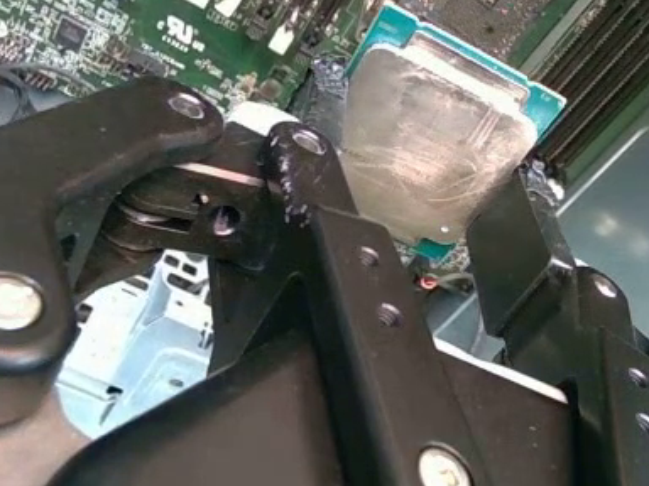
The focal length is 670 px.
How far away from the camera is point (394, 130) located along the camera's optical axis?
0.463 ft

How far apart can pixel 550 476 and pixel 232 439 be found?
0.038 m

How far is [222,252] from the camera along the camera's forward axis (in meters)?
0.110

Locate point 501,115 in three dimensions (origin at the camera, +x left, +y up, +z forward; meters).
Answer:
(-0.037, 0.027, 0.136)

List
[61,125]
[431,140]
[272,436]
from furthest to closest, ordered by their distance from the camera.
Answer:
[431,140]
[61,125]
[272,436]

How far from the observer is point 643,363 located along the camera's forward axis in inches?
3.74

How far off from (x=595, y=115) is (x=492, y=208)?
0.520 ft

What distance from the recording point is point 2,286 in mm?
64

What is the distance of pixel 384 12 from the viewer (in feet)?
0.421

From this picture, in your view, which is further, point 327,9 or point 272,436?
point 327,9

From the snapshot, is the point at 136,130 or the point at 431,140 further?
the point at 431,140

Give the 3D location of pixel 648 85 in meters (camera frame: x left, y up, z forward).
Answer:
(-0.136, 0.066, 0.268)

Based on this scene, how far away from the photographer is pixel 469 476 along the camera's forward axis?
6.4cm

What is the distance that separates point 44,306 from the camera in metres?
0.065

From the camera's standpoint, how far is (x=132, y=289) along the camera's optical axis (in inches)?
12.96

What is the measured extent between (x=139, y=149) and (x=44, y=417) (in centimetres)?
3.8

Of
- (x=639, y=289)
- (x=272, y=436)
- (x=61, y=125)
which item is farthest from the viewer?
(x=639, y=289)

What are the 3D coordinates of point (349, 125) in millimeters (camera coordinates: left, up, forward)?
(-5, 25, 141)

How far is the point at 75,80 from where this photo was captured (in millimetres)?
292

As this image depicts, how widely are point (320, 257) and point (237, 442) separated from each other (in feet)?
0.087

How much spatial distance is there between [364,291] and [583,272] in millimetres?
57

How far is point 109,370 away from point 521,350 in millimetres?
217

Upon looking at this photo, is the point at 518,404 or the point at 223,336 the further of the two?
the point at 223,336
